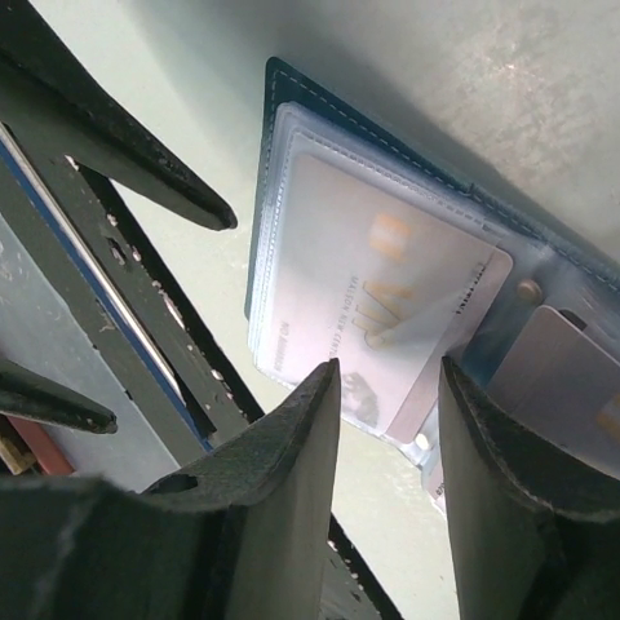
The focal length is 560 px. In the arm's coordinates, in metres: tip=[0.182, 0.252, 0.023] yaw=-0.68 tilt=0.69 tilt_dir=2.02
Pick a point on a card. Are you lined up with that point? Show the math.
Card: pixel (358, 284)
Spot straight below the gripper: (400, 362)
Error right in the picture ≈ -0.011 m
Error up in the picture ≈ 0.023 m
Picture right, in the arm's axes = (cos(yaw), sin(yaw)) = (cos(-0.68), sin(-0.68)) = (0.778, -0.629)
Picture up, in the arm's axes = (-sin(yaw), cos(yaw)) = (0.629, 0.778)
Move = error right × picture right + error up × picture up = -0.011 × (0.778, -0.629) + 0.023 × (0.629, 0.778) = (0.006, 0.025) m
Goal = tip + move = (0.182, 0.252) + (0.006, 0.025) = (0.188, 0.277) m
Length of the move = √(0.006² + 0.025²) = 0.026 m
Lined up (within 0.02 m)? 0.026 ≥ 0.02, so no
